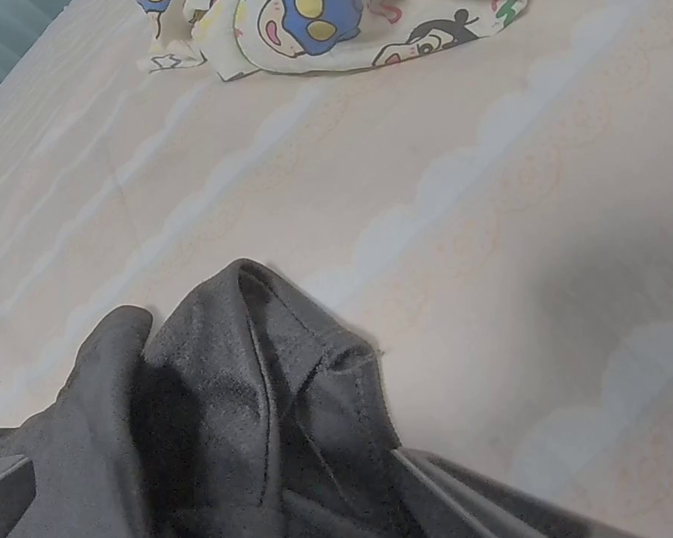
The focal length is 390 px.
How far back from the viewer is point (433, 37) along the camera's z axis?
0.492 ft

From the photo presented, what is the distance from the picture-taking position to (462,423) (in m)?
0.10

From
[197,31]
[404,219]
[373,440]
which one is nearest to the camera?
[373,440]

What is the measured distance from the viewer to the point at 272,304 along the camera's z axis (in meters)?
0.12

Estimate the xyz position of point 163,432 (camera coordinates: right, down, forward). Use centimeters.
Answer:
(-5.0, 5.1, 10.5)

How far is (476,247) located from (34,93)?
1.975 ft

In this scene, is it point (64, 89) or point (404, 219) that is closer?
point (404, 219)

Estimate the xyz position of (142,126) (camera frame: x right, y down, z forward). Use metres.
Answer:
(-0.119, -0.093, 0.218)

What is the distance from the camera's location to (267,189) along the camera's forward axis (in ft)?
0.51

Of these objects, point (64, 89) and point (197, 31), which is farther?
point (64, 89)

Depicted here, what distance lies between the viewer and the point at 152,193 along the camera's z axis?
0.18m

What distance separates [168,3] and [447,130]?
0.18 meters

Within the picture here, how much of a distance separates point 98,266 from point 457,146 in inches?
6.92

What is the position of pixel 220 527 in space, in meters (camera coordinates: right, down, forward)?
(-0.024, 0.064, 0.083)

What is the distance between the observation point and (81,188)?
0.725 ft

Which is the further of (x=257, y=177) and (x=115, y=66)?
(x=115, y=66)

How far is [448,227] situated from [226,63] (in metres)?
0.15

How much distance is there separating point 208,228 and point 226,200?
0.01 meters

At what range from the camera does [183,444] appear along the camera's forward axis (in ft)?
0.33

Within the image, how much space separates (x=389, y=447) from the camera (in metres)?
0.10

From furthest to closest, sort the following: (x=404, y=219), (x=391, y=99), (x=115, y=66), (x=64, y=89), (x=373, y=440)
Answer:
(x=64, y=89), (x=115, y=66), (x=391, y=99), (x=404, y=219), (x=373, y=440)

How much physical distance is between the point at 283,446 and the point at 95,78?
1.234 feet

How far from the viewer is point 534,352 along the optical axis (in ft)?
0.33
